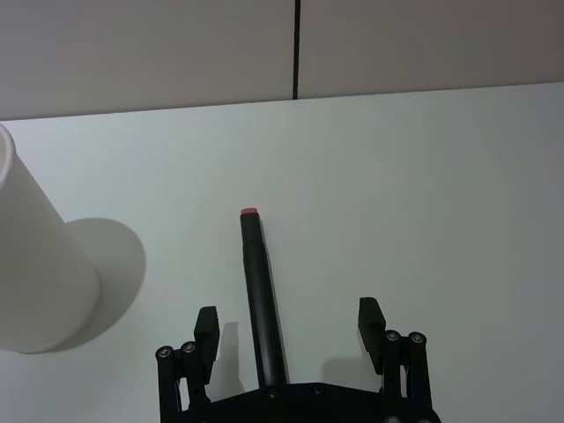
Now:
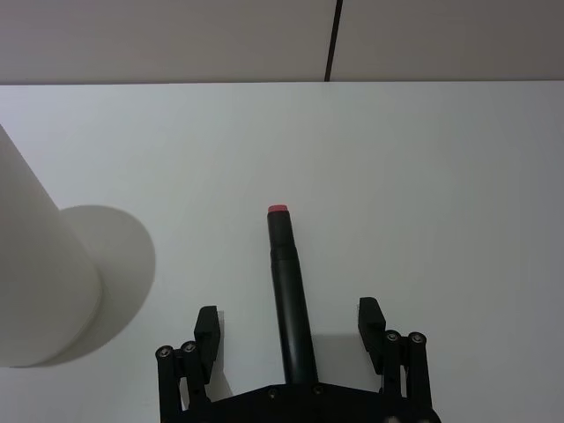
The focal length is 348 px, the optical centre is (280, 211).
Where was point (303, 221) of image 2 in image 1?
[273, 222]
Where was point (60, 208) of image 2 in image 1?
[64, 221]
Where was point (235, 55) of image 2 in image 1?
[211, 80]
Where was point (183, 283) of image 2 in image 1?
[169, 280]
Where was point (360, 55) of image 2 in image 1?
[322, 74]
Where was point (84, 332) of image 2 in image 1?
[84, 325]
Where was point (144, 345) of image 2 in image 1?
[136, 334]
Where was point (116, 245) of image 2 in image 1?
[111, 251]
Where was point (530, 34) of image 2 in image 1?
[470, 47]
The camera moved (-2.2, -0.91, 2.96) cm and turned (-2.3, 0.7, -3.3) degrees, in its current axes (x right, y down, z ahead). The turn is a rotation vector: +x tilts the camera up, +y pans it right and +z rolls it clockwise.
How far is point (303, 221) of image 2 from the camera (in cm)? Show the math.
Same point in image 1: (273, 222)
Lens distortion: small
Corrected for the turn = (273, 222) rotated by (2.3, -0.7, 3.3) degrees = (269, 207)
Parallax in x = 269 - 303 = -34 px
Pixels from centre = 269 - 280 = -11 px
Depth = (focal length * move right - pixels from centre * move ahead) / parallax = (348 * (-2.2) - (-11) * 2.96) / (-34) = (-765.6 - (-32.56)) / (-34) = -733.04 / (-34) = 21.6 cm
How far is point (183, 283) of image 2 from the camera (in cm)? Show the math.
Same point in image 1: (169, 280)
Lens distortion: small
Corrected for the turn = (169, 280) rotated by (2.3, -0.7, 3.3) degrees = (162, 259)
Parallax in y = 259 - 283 = -24 px
Pixels from centre = 259 - 211 = 48 px
Depth = (focal length * move down - pixels from centre * move ahead) / parallax = (348 * (-0.91) - 48 * 2.96) / (-24) = (-316.68 - 142.08) / (-24) = -458.76 / (-24) = 19.1 cm
